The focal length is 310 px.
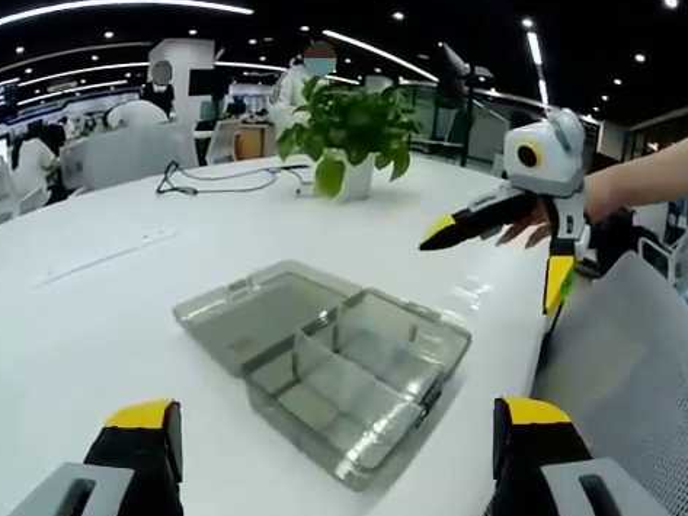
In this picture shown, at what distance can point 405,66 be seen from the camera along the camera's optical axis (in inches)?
178.51

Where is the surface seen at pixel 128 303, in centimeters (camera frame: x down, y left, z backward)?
(5.3, 26.1, -30.3)

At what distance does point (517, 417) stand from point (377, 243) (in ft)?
1.489

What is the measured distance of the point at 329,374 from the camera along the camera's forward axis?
0.829ft

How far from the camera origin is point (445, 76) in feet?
5.866

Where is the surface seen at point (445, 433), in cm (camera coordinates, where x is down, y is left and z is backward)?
(13.9, -8.2, -20.5)

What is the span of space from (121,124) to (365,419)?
2.431m

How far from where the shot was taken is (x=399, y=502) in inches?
6.00

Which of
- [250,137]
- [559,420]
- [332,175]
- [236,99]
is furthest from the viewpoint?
[236,99]

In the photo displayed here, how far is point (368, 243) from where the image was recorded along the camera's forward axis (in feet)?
1.724

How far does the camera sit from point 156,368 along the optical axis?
22.8 centimetres

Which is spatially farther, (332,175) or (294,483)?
(332,175)

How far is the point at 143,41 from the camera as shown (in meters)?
3.301

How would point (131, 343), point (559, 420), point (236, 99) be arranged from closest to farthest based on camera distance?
1. point (559, 420)
2. point (131, 343)
3. point (236, 99)

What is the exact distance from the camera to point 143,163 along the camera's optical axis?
92.6cm

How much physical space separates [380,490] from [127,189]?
3.252 ft

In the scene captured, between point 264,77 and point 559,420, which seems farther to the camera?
point 264,77

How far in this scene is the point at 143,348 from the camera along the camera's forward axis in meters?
0.245

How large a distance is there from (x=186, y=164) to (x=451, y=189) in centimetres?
102.4

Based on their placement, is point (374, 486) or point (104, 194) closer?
point (374, 486)

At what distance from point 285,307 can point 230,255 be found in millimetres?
188

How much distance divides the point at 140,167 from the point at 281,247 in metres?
0.851

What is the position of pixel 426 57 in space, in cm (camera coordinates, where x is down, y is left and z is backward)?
(-342.5, -142.8, -428.7)
